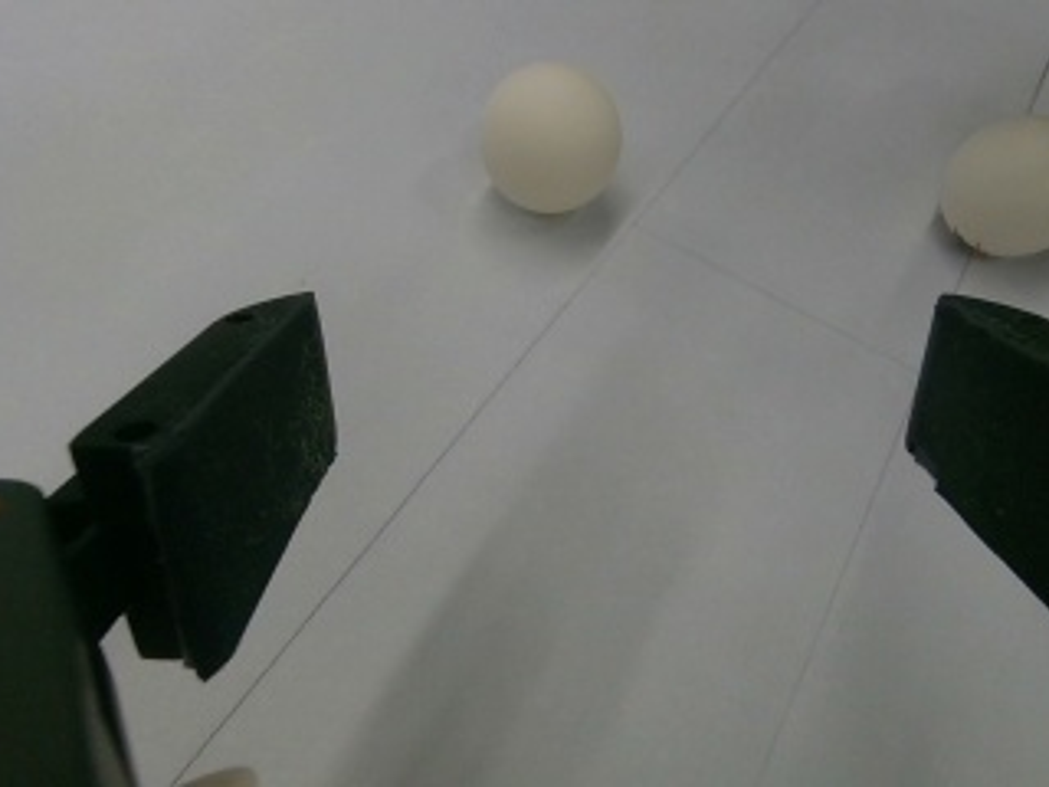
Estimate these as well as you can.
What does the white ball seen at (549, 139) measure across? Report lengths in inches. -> 1.5 in.
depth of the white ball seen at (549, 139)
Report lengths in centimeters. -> 18.3 cm.
